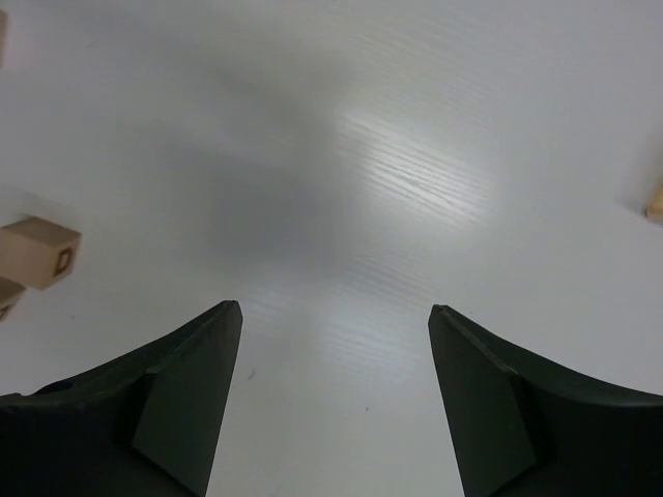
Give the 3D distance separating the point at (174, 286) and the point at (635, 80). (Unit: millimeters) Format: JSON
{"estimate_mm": 317}
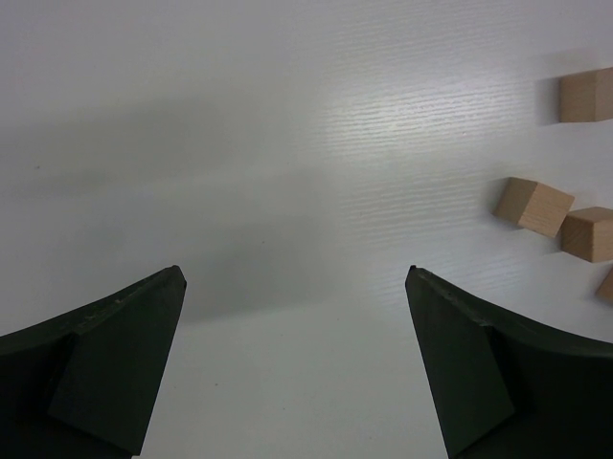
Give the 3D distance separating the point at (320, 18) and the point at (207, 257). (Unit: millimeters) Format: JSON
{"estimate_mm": 169}
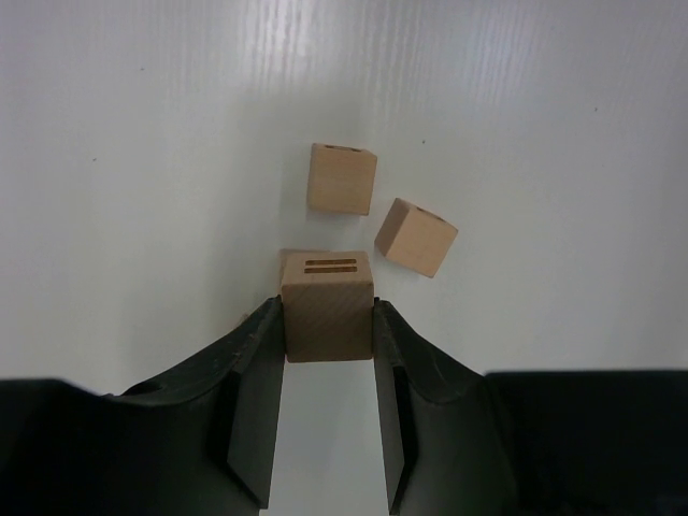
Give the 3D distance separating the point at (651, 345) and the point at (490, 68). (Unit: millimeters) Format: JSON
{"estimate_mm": 226}
